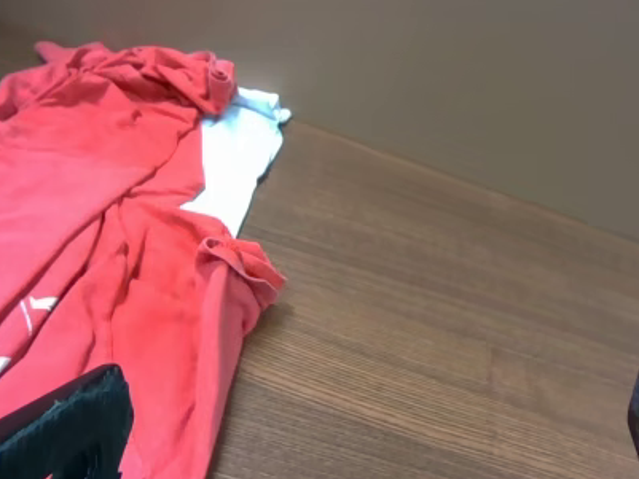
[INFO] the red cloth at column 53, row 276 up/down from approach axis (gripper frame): Down: 7.8 cm
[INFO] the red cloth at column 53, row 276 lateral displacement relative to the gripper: Left: 17.3 cm
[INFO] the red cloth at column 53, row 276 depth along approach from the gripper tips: 15.5 cm
